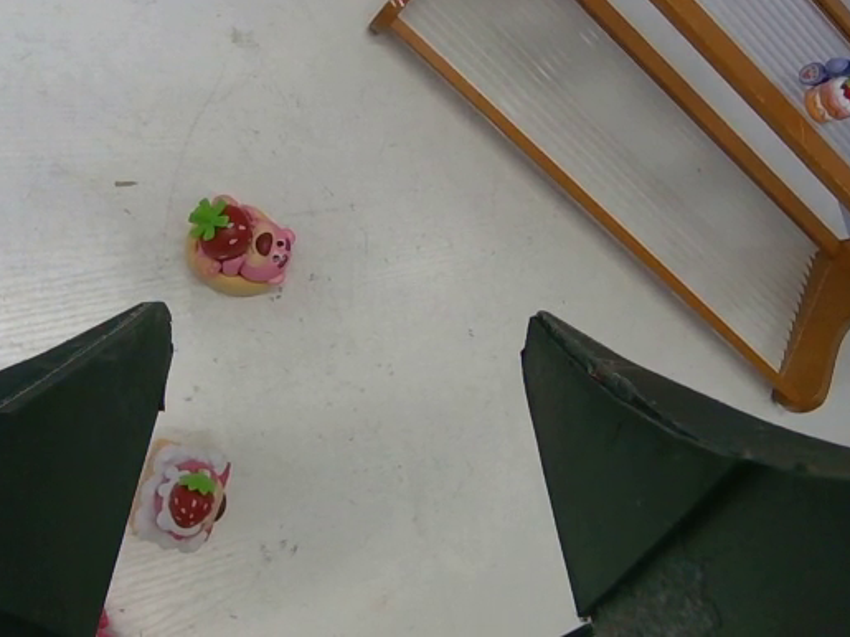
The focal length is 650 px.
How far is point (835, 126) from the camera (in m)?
0.429
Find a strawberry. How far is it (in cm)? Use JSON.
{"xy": [192, 500], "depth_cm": 29.8}
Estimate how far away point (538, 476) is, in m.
0.459
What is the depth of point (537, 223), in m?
0.507
